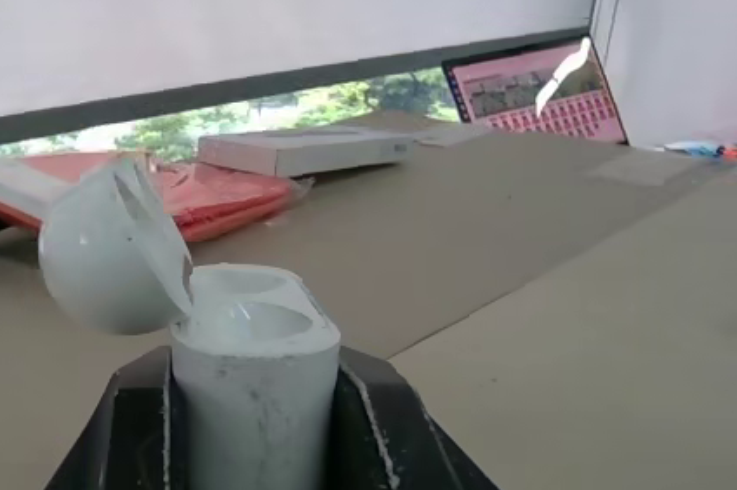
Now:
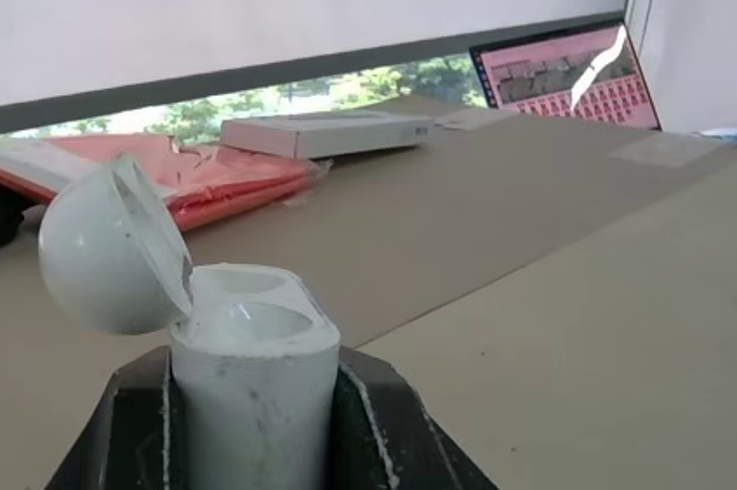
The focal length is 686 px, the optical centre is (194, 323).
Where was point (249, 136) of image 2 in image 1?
[228, 153]
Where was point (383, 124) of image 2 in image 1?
[362, 141]
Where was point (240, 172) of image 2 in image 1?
[219, 193]
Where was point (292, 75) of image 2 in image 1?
[266, 89]
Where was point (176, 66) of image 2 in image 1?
[150, 80]
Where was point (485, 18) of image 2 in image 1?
[456, 32]
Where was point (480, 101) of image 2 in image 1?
[449, 114]
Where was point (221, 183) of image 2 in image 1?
[200, 204]
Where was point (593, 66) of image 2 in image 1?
[556, 78]
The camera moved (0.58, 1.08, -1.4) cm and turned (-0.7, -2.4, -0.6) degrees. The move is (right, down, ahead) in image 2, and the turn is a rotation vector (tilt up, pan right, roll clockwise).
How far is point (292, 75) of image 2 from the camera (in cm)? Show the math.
Match in image 1: (266, 89)
Lens distortion: small
Without the rotation = (266, 89) rotated by (0.7, 2.4, 0.6) degrees = (298, 79)
Shift in x = 298 - 292 = 6 px, too small to triangulate
Depth ~ 84.7 cm
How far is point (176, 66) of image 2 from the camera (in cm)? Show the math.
Match in image 1: (150, 80)
Lens distortion: small
Without the rotation = (150, 80) rotated by (0.7, 2.4, 0.6) degrees = (181, 71)
Shift in x = 181 - 176 = 5 px, too small to triangulate
Depth ~ 79.5 cm
